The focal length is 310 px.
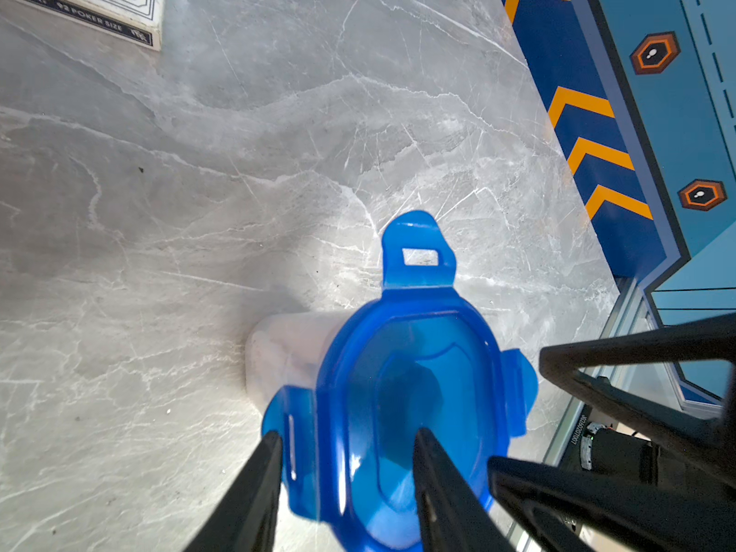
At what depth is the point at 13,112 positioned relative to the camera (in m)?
0.156

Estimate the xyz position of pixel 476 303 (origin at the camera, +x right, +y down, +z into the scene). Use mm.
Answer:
(115, 28, 341)

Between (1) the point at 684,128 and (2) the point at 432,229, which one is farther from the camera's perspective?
(1) the point at 684,128

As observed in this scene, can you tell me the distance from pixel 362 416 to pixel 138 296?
16.6 centimetres

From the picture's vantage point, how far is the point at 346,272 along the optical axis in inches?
10.19

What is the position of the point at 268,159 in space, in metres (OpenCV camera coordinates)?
(-0.077, -0.084, 0.231)

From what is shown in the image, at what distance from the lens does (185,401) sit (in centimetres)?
18.8

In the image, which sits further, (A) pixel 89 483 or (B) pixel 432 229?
(A) pixel 89 483

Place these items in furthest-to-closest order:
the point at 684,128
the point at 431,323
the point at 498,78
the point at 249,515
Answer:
the point at 684,128 → the point at 498,78 → the point at 431,323 → the point at 249,515

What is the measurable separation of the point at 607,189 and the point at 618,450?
14.29 inches

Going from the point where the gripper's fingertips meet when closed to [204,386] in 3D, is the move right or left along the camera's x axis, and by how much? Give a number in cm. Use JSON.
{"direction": "left", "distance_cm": 10.0}

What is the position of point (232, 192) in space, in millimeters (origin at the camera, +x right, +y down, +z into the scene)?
(-98, -56, 215)

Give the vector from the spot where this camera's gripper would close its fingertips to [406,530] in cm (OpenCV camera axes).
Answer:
(1.8, 2.6, 0.4)

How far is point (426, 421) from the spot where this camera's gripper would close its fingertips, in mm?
28

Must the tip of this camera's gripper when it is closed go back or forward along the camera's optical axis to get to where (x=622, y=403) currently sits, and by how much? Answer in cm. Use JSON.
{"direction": "forward", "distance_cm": 4.8}

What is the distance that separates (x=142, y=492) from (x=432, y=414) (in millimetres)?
181

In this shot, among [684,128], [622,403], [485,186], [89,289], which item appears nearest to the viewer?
[622,403]

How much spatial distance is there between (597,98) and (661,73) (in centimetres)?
6.7

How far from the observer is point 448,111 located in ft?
1.140

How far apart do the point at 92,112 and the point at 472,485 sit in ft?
0.884

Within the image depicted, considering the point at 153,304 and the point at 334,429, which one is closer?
the point at 334,429

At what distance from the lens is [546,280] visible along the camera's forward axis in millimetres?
421

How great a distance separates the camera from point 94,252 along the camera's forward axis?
6.69 inches

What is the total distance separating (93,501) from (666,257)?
2.436 ft

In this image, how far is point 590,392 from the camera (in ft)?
0.490

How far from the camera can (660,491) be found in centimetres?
8.2

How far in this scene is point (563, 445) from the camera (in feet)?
1.339
